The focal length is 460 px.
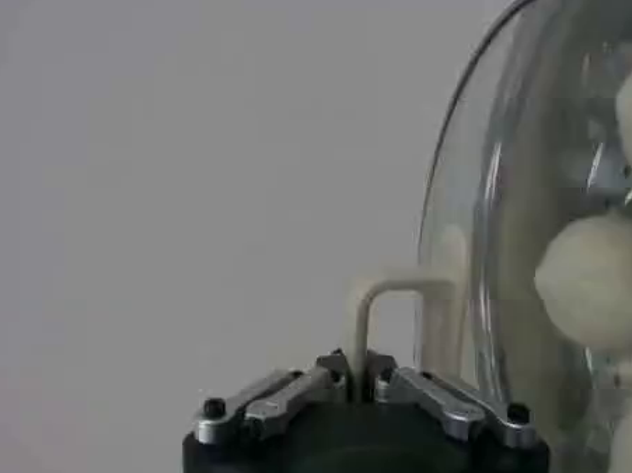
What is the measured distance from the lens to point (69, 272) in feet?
1.642

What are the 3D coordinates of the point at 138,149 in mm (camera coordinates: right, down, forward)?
(-181, -89, 477)

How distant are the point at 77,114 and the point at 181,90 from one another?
11.2 cm

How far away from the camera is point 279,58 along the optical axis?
45.7 cm

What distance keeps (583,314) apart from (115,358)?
0.471 metres

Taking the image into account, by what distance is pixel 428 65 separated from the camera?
1.487 feet

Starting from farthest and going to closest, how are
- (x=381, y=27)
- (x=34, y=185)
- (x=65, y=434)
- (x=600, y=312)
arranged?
(x=65, y=434), (x=34, y=185), (x=381, y=27), (x=600, y=312)

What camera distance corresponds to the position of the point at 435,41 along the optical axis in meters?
0.449

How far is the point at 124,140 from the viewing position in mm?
478

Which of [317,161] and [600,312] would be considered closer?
[600,312]

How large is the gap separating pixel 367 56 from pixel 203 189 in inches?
8.30

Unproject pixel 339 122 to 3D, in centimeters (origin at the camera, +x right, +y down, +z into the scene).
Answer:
(2.4, -11.4, 46.5)

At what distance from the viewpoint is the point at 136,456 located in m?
0.545

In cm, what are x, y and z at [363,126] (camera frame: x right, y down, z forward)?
(4.8, -11.0, 46.6)

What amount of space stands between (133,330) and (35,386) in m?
0.134

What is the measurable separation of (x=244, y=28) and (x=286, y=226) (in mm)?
198

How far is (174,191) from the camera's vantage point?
480 mm

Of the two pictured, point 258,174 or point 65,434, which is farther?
point 65,434

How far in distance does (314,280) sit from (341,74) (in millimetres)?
214

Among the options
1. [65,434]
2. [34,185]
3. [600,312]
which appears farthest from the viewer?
[65,434]

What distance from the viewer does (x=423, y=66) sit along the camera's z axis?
1.488ft

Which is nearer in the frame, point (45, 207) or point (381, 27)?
point (381, 27)

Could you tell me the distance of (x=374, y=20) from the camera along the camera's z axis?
448mm
